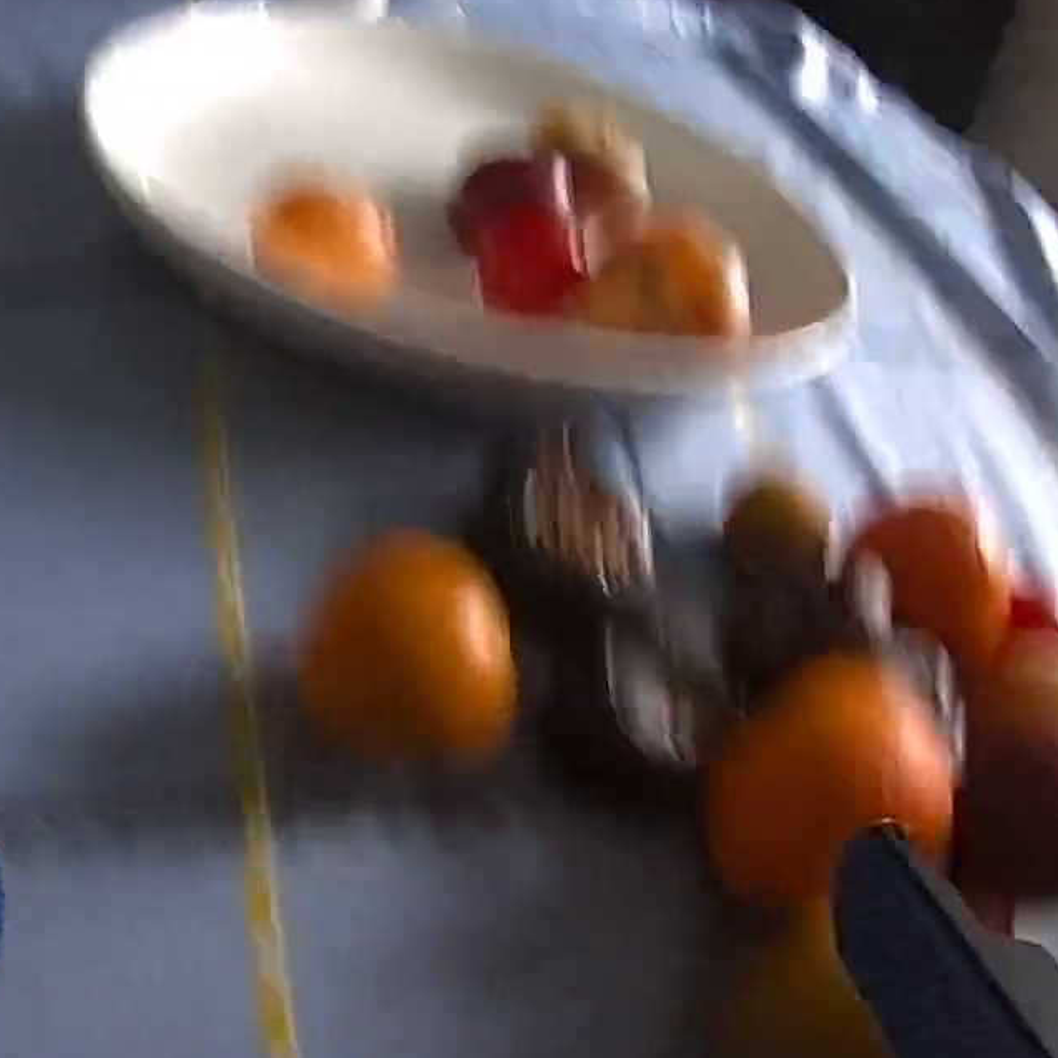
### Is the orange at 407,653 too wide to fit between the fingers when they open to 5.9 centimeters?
no

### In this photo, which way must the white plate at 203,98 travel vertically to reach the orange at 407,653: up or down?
down

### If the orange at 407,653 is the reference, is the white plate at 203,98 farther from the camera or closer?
farther

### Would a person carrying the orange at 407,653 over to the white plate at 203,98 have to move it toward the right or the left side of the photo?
left

